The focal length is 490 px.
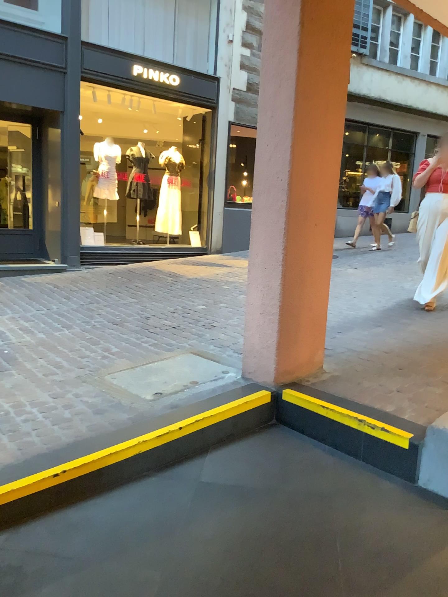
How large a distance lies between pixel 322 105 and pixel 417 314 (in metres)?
2.37

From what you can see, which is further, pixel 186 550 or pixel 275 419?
pixel 275 419

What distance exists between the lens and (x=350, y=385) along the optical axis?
2.96 metres

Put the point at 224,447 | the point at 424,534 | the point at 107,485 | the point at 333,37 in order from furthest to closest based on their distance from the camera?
the point at 333,37 > the point at 224,447 > the point at 107,485 > the point at 424,534

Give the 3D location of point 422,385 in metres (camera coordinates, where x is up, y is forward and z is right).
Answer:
(-0.54, 2.88, 1.16)

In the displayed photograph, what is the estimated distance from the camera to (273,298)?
2.94 m

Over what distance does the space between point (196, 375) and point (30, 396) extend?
38.4 inches

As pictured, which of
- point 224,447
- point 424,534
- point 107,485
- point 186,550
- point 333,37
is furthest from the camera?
point 333,37

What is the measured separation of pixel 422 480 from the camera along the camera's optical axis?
7.33 ft

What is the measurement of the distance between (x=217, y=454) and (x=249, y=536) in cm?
67

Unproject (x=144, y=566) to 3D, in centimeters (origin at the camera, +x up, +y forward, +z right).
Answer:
(-93, 168, -27)

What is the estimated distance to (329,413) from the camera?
2.63 meters

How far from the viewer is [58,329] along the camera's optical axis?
418 cm

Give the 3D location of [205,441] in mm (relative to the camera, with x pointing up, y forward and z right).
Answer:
(-768, 2553, -92)

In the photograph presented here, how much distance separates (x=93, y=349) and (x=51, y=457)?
1581 millimetres

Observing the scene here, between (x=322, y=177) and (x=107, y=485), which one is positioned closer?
(x=107, y=485)

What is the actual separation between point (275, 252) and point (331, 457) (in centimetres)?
117

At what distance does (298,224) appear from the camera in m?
2.87

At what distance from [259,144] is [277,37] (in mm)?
576

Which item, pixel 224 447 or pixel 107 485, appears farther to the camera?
pixel 224 447

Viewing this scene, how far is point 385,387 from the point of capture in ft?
9.47

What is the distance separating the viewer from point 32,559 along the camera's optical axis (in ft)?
5.52

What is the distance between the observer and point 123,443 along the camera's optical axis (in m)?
2.23
